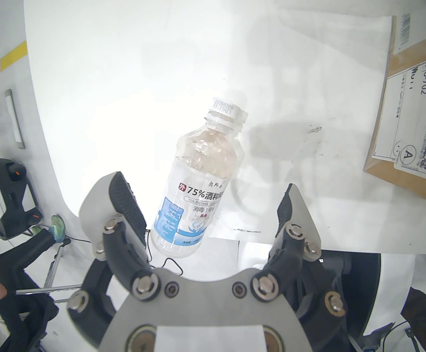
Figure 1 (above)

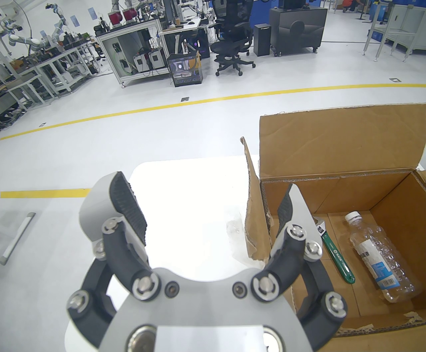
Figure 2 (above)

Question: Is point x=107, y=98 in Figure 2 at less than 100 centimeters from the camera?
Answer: No.

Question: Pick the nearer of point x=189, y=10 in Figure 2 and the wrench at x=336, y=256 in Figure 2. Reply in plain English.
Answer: For point x=189, y=10 in Figure 2 versus the wrench at x=336, y=256 in Figure 2, closer to the camera is the wrench at x=336, y=256 in Figure 2.

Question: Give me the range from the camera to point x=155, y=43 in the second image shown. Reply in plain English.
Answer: Point x=155, y=43 in the second image shown has a depth from the camera of 296.4 centimeters.

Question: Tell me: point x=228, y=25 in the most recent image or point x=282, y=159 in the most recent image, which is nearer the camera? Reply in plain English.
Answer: Measured from the camera, the closer of point x=228, y=25 in the most recent image and point x=282, y=159 in the most recent image is point x=282, y=159 in the most recent image.

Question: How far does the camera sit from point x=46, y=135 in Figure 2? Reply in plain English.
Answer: The camera sees point x=46, y=135 in Figure 2 at a depth of 229.0 centimeters.

